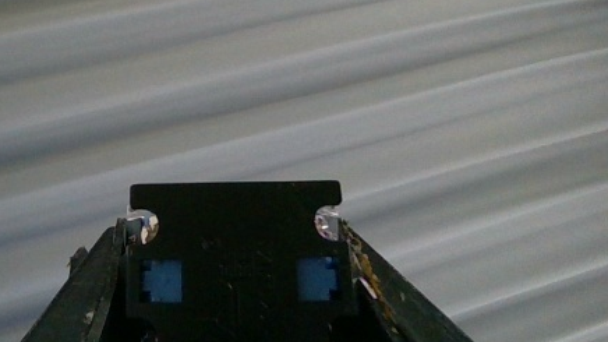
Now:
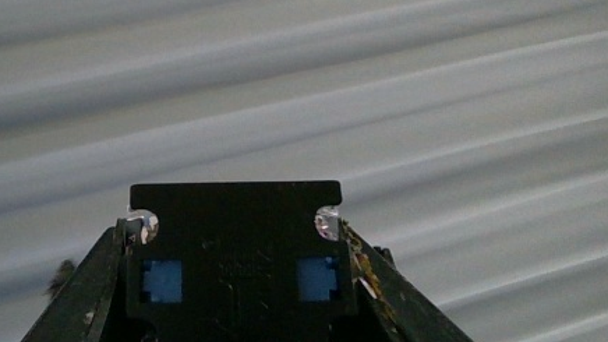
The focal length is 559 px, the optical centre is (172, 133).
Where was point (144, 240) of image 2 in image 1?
on the gripper
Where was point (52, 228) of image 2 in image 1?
[48, 259]
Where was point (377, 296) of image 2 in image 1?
on the gripper
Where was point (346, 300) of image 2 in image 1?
on the gripper
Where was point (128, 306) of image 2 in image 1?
on the gripper
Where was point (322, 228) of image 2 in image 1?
on the gripper
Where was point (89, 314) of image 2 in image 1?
on the gripper
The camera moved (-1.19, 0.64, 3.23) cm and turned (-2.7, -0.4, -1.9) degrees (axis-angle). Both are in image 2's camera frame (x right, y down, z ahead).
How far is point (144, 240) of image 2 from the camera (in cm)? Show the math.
Same point in image 1: it moves with the camera, so can't triangulate
Depth by eye: about 8.6 cm
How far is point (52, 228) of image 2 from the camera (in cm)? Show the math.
Same point in image 1: (48, 259)
Lens distortion: small
With the camera's turn undone = (48, 259) rotated by (2.7, 0.4, 1.9) degrees = (50, 227)
Parallax in x = 50 - 52 = -2 px, too small to triangulate
Depth by eye: about 89.6 cm
